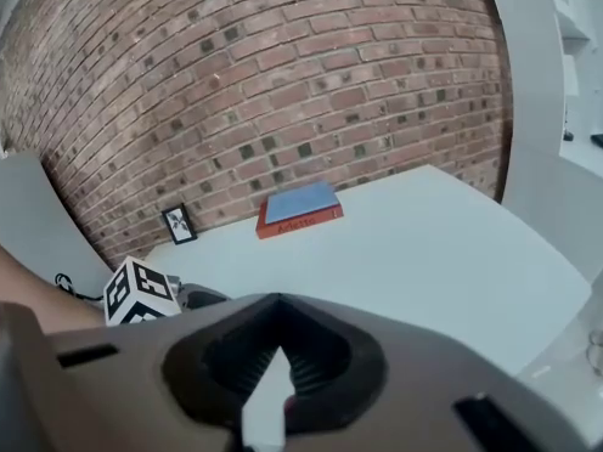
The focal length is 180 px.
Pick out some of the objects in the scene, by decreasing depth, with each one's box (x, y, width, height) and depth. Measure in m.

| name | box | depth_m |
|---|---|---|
| blue book | [266, 181, 73, 43] | 0.548 |
| red book | [257, 200, 87, 39] | 0.519 |

